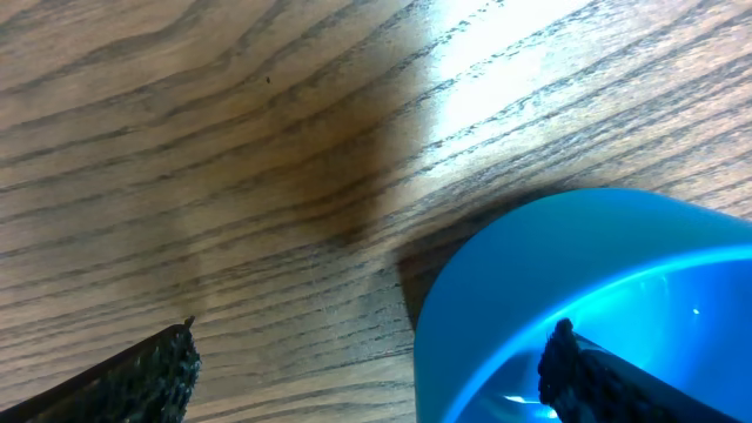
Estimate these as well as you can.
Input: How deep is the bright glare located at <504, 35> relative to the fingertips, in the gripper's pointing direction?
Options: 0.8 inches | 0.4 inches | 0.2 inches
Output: 0.8 inches
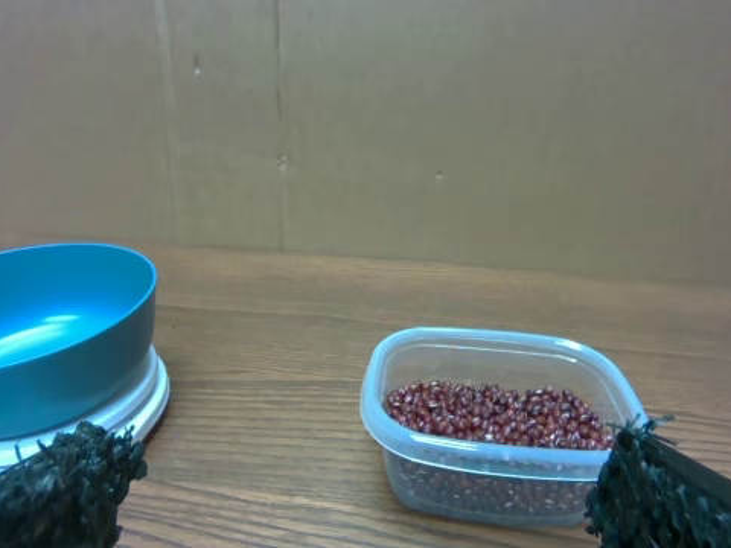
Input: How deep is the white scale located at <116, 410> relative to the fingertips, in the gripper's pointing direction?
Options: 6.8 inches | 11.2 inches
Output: 6.8 inches
